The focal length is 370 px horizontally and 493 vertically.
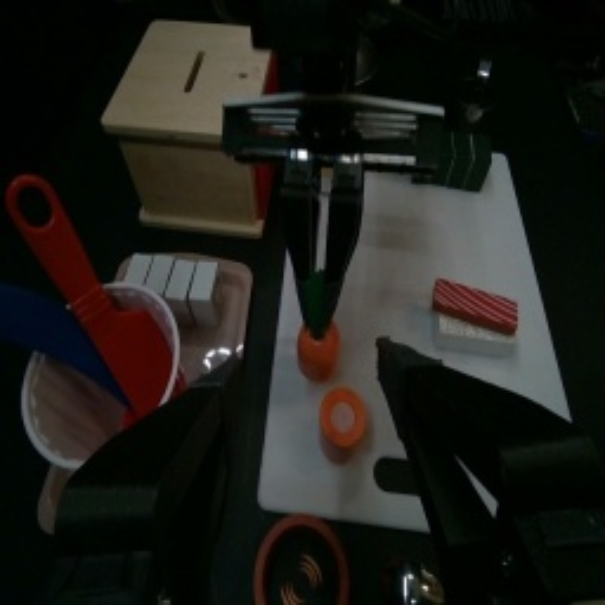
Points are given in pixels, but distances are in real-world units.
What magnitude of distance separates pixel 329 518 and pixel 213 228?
0.268 metres

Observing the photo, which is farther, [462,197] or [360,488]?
[462,197]

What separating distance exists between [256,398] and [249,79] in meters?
0.244

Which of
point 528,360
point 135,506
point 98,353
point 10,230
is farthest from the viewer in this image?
point 10,230

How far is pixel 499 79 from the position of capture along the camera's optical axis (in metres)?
0.566

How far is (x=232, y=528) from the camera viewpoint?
0.299 meters

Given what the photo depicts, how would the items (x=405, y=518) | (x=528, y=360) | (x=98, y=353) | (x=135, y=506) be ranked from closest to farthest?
(x=135, y=506) < (x=98, y=353) < (x=405, y=518) < (x=528, y=360)

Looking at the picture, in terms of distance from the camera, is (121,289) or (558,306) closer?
(121,289)

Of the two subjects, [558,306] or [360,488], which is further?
[558,306]

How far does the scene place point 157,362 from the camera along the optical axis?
277mm

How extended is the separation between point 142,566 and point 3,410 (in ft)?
1.239

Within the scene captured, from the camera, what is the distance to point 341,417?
0.945 feet

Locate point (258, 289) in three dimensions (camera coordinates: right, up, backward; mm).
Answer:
(-48, 13, -400)

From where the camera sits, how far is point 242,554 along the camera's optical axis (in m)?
0.291

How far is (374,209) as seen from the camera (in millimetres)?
447

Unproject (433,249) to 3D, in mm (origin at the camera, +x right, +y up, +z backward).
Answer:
(147, 48, -419)

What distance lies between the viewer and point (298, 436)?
329mm

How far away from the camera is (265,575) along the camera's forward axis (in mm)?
264

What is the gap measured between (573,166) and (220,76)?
45.1cm

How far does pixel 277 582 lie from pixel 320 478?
0.226 ft

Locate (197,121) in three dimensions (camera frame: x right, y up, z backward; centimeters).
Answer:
(-10.1, 13.2, -35.3)

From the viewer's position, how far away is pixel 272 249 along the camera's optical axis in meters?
0.423

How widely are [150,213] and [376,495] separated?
34.2 centimetres
